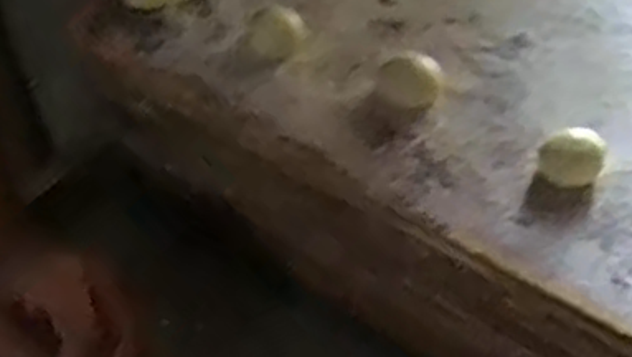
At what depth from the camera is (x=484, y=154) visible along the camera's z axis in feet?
1.74

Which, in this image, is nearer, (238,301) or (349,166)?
(349,166)

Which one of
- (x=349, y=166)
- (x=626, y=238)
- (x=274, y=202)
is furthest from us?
(x=274, y=202)

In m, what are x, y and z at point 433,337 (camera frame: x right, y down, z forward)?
(0.065, 0.089, 0.565)

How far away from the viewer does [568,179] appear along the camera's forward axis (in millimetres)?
501

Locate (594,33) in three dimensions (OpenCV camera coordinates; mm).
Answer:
(163, -84, 585)

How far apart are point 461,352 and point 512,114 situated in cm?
13.3

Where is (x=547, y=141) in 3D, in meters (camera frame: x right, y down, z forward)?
(0.118, -0.019, 0.513)

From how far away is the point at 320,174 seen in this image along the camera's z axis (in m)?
0.54

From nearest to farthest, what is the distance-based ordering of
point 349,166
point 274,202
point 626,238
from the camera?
point 626,238, point 349,166, point 274,202

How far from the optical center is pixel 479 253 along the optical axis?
0.48 m

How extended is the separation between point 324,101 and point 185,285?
0.15m

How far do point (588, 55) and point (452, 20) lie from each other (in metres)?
0.08

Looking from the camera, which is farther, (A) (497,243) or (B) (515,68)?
(B) (515,68)

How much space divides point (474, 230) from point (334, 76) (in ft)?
0.45

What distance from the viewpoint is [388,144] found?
0.54m

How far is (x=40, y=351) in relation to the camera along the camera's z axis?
51.5 cm

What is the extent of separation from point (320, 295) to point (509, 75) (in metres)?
0.17

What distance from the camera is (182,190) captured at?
0.64 meters

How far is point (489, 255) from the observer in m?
0.48

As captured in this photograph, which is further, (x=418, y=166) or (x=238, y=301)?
(x=238, y=301)

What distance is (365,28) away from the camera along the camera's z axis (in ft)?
1.99

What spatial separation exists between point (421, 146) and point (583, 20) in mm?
141
